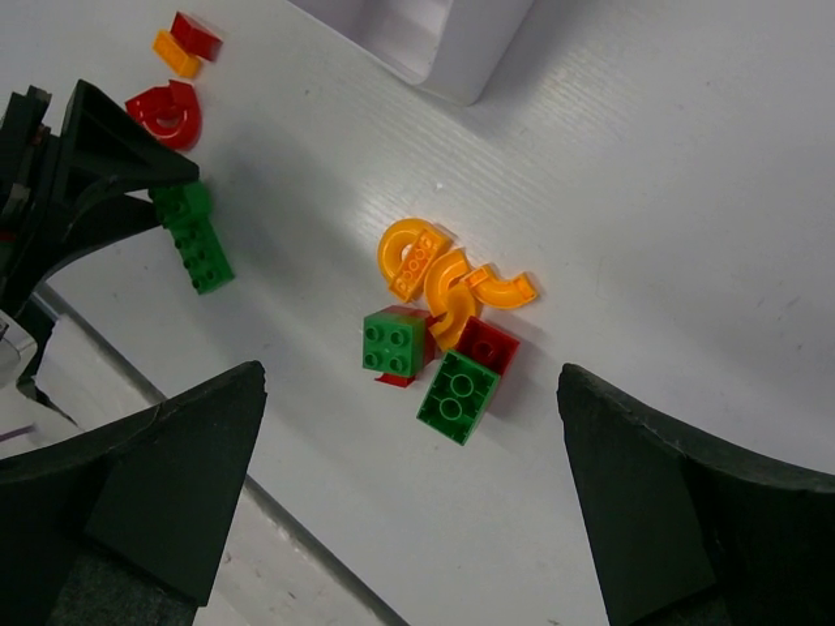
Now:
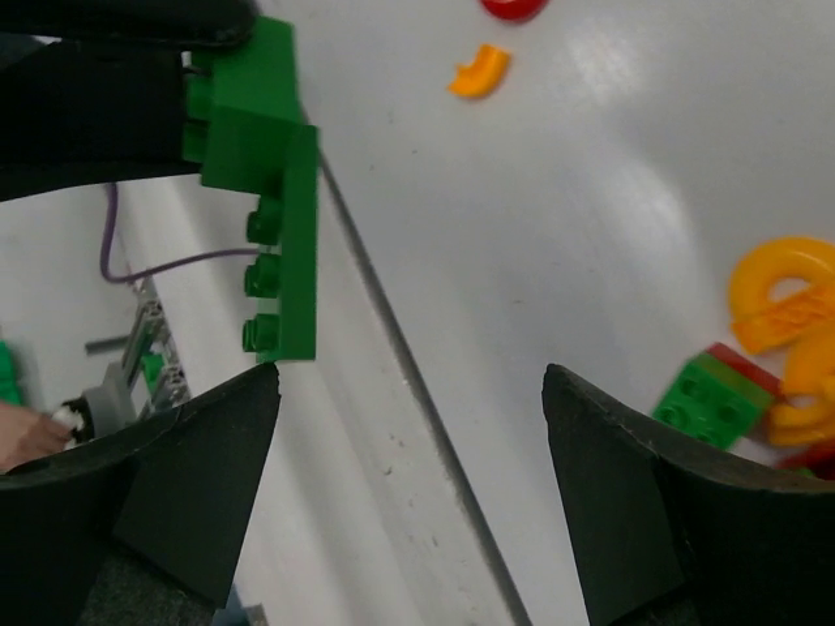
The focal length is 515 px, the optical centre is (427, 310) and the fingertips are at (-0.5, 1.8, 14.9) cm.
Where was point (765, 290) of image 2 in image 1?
[395, 258]
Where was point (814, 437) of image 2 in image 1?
[457, 334]
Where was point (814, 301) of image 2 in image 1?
[418, 253]
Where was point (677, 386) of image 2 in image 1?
[366, 337]
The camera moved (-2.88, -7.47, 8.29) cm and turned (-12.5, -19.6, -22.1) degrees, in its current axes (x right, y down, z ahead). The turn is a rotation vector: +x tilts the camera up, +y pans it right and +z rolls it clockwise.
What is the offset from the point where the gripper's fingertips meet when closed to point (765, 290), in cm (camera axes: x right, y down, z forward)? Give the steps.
In image 1: (395, 258)
Lens distortion: small
Without the rotation = (395, 258) rotated by (12.5, 19.6, 22.1) degrees = (622, 163)
Disparity in x = 622 - 765 = -143 px
Pixels from centre = 622 - 427 = 195 px
Depth = (focal length * move right - pixels from centre * move ahead) / disparity = (515 * (-2.88) - 195 * 8.29) / (-143) = (-1483.2 - 1616.55) / (-143) = -3099.75 / (-143) = 21.7 cm
Right of the camera ≈ 14.4 cm
Down from the camera ≈ -0.9 cm
From the fingertips = (right, down, depth) - fingertips = (14.4, -0.9, 21.7) - (-0.5, 1.8, 14.9) = (14.9, -2.7, 6.8) cm
Would the fingertips close on that exact spot? no
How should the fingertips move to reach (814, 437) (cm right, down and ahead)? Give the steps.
In image 1: (457, 334)
Lens distortion: small
Without the rotation = (457, 334) rotated by (12.5, 19.6, 22.1) degrees = (652, 267)
Disparity in y = 267 - 437 = -170 px
Pixels from centre = 267 - 310 = -43 px
Depth = (focal length * move down - pixels from centre * move ahead) / disparity = (515 * (-7.47) - (-43) * 8.29) / (-170) = (-3847.05 - (-356.47)) / (-170) = -3490.58 / (-170) = 20.5 cm
Right of the camera ≈ 15.7 cm
Down from the camera ≈ 5.1 cm
From the fingertips = (right, down, depth) - fingertips = (15.7, 5.1, 20.5) - (-0.5, 1.8, 14.9) = (16.2, 3.3, 5.6) cm
Would the fingertips close on that exact spot? no
